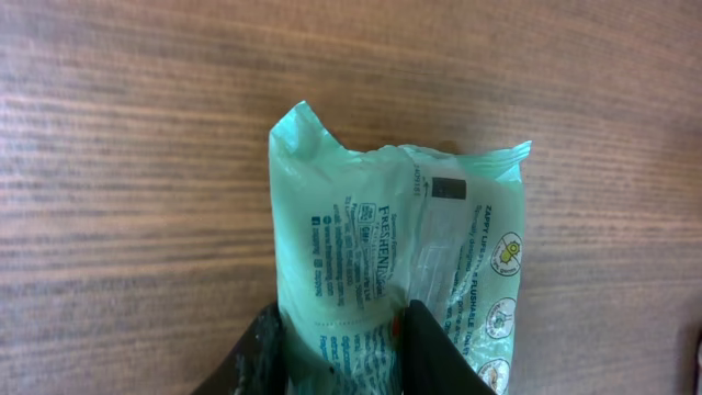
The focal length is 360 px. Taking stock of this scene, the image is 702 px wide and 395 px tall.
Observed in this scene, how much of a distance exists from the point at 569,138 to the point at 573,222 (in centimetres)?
3.4

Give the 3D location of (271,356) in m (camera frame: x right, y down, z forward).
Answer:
(-0.017, 0.034, 0.077)

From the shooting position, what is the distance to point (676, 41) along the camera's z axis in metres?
0.157

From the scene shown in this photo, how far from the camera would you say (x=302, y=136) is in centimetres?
8.2

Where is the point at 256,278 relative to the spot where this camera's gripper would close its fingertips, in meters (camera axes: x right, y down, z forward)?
(-0.025, -0.012, 0.003)

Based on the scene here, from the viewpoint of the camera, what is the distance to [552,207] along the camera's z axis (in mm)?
138

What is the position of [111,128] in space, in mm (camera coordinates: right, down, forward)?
(-56, -16, 82)

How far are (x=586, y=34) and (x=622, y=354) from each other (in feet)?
0.478

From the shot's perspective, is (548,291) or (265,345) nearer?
(265,345)

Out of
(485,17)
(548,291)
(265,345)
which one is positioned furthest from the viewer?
(548,291)

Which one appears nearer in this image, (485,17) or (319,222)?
(319,222)

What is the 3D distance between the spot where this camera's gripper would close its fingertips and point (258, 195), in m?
0.042

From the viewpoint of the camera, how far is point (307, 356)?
8.0 centimetres

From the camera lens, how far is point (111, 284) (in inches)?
3.34

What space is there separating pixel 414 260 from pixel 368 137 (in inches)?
1.54

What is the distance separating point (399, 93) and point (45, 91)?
8.8 centimetres

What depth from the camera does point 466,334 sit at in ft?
0.324

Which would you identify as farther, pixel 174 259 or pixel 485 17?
pixel 485 17

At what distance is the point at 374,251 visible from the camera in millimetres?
82

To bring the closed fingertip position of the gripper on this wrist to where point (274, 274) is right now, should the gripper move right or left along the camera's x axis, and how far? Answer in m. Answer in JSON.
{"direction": "left", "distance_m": 0.021}

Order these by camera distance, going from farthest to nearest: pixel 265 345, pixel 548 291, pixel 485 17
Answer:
pixel 548 291 > pixel 485 17 > pixel 265 345

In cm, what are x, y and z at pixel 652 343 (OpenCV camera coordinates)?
(14.9, 7.2, 17.5)

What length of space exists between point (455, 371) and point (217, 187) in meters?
0.069

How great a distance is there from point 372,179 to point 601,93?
12.0cm

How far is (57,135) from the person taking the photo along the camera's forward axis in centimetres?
7.8

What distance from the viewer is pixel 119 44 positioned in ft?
0.265

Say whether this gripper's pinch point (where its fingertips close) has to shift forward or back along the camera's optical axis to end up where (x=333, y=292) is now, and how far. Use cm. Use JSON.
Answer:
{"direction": "back", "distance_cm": 1.7}
